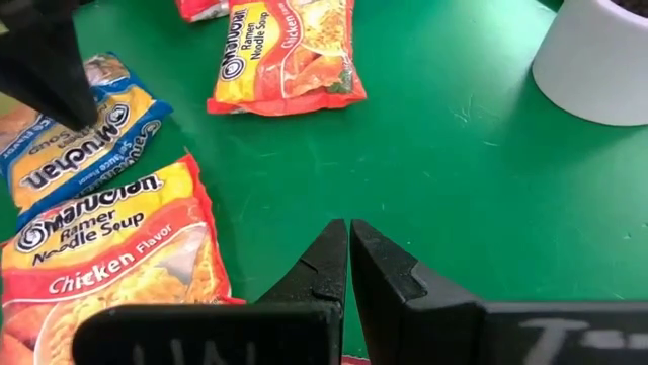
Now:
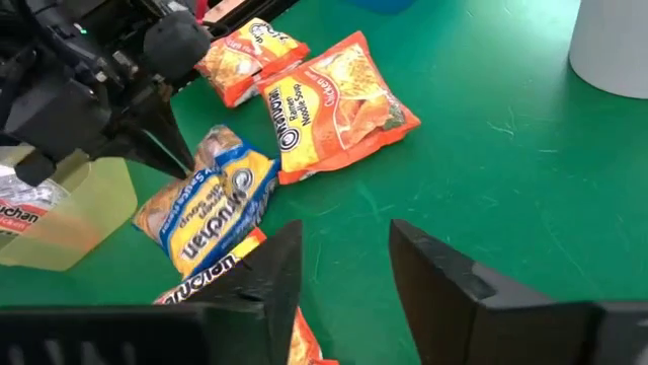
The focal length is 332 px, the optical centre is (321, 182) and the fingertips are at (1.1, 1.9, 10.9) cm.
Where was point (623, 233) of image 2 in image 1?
[537, 232]
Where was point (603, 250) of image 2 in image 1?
[518, 244]
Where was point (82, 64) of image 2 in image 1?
out of view
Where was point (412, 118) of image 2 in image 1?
[359, 90]
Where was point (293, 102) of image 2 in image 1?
[252, 30]
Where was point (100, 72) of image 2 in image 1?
out of view
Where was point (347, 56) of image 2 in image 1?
[329, 3]
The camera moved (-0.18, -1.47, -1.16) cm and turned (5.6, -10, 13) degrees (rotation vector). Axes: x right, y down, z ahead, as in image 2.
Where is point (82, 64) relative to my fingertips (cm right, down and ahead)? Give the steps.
Match in image 1: out of view, so can't triangulate
Estimated depth ≈ 20.2 cm
Right of the camera ≈ -14.8 cm
Down from the camera ≈ -7.3 cm
Offset = (right, down, depth) - fingertips = (-14.8, -7.3, 20.2) - (1.1, 1.9, 10.9) = (-15.9, -9.2, 9.3) cm
Between the fingers? no
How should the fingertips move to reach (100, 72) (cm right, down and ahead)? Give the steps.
Match in image 1: out of view, so can't triangulate
Estimated depth ≈ 21.5 cm
Right of the camera ≈ -14.5 cm
Down from the camera ≈ -7.2 cm
Offset = (right, down, depth) - fingertips = (-14.5, -7.2, 21.5) - (1.1, 1.9, 10.9) = (-15.6, -9.1, 10.6) cm
Between the fingers? no
